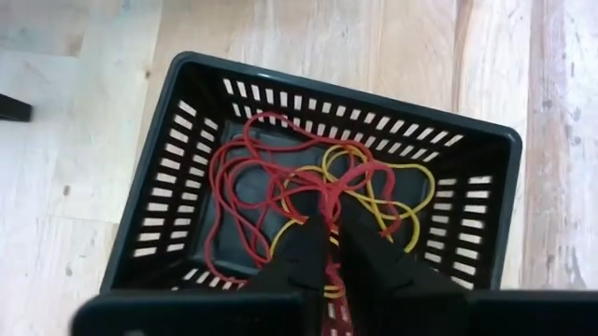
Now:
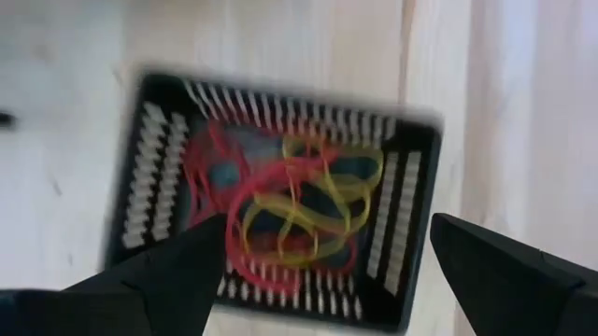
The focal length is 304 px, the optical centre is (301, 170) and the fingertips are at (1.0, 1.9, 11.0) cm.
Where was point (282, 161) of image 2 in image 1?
[320, 171]
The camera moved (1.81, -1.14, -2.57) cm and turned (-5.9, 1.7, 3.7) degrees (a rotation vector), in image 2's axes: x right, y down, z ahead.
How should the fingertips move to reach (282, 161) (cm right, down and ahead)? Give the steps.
Same point in image 1: (320, 171)
Lens distortion: small
Without the rotation = (320, 171) rotated by (5.9, -1.7, -3.7) degrees = (310, 139)
Shift in x = 310 − 282 = 28 px
Pixels from centre = 310 − 301 = 9 px
Depth = (focal length × move right − pixels from centre × move ahead) ÷ shift = (304 × 1.81 − 9 × (-2.57)) ÷ 28 = (550.24 − (-23.13)) ÷ 28 = 573.37 ÷ 28 = 20.5 cm
Right of the camera = (x − centre x) × depth ÷ focal length = (282 − 301) × 20.5 ÷ 304 = -1.3 cm
Down from the camera = (y − centre y) × depth ÷ focal length = (161 − 170) × 20.5 ÷ 304 = -0.6 cm
From the fingertips = (right, down, depth) − fingertips = (-1.3, -0.6, 20.5) − (1.0, 1.9, 11.0) = (-2.3, -2.5, 9.5) cm
Would the fingertips close on that exact spot? no
